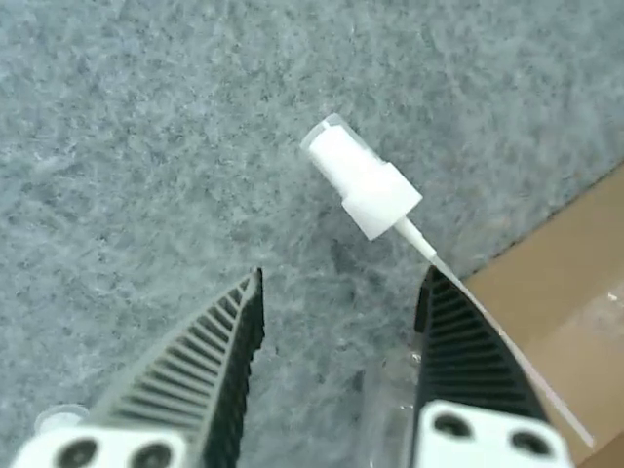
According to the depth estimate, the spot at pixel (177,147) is 154 millimetres from the camera.
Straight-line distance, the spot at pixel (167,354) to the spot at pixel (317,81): 110 millimetres.
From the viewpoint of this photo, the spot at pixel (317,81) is 161 millimetres away.
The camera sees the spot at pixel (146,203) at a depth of 155 millimetres.
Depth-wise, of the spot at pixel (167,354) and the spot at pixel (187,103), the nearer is the spot at pixel (167,354).
